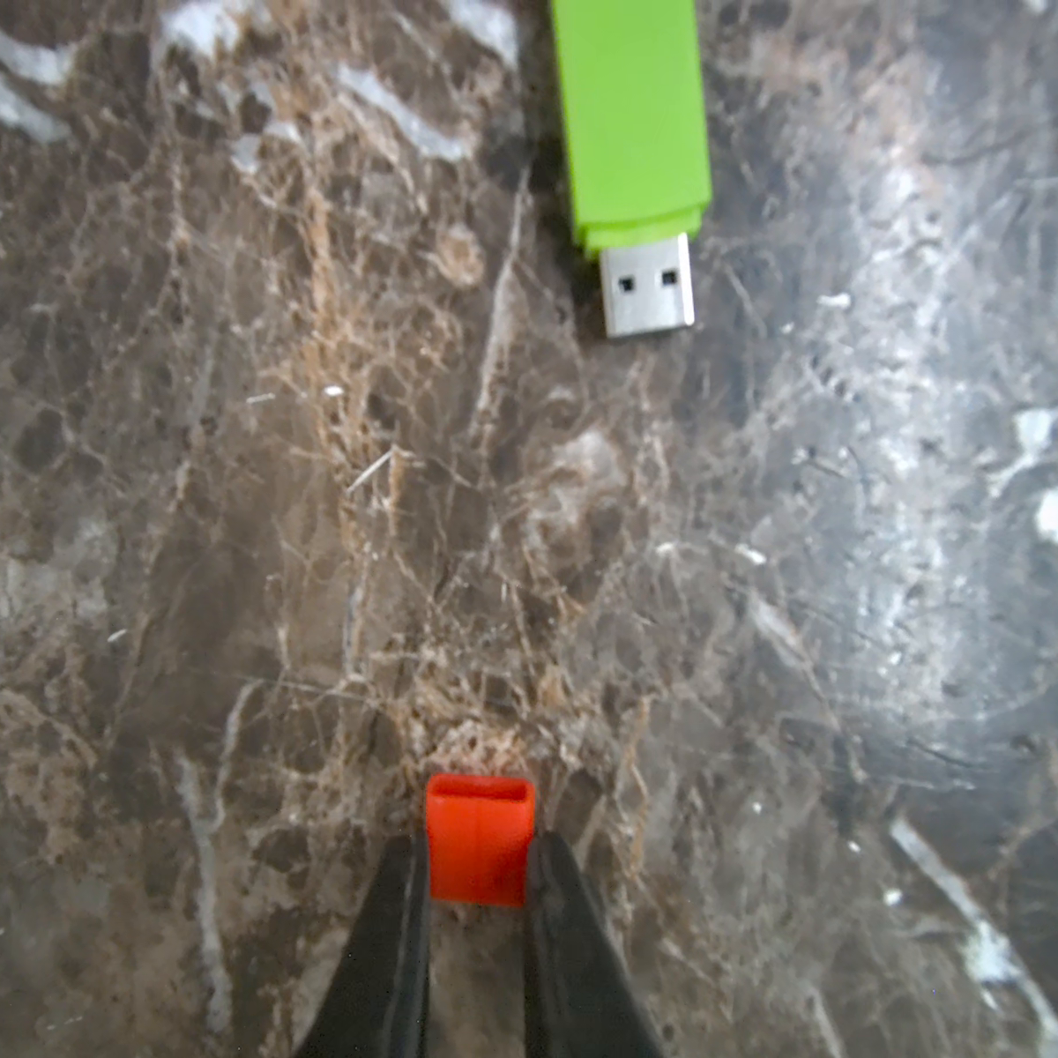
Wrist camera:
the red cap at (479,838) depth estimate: 91 mm
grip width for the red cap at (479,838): 16 mm
